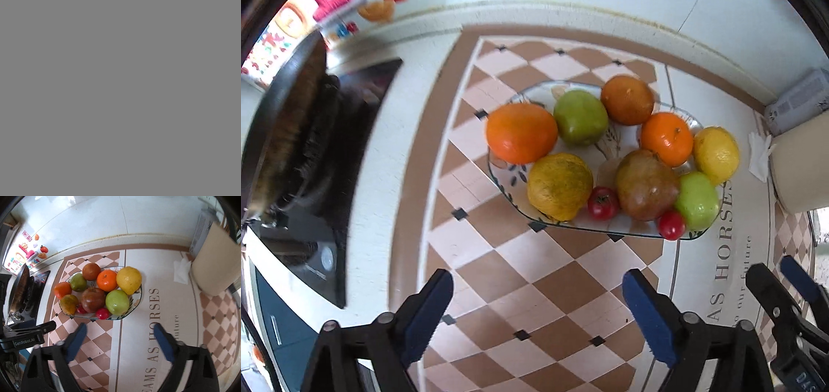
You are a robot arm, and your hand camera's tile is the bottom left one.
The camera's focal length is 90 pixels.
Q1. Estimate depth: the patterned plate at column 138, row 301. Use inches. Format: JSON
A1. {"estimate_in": 8.6}

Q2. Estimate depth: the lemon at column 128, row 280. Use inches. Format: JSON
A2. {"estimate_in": 7.8}

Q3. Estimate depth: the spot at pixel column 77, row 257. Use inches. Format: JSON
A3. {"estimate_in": 14.8}

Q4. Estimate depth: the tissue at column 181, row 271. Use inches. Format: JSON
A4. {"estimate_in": 9.2}

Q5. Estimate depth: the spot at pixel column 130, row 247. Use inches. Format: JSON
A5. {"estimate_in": 12.9}

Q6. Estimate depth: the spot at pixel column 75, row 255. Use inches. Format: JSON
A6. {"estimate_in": 15.1}

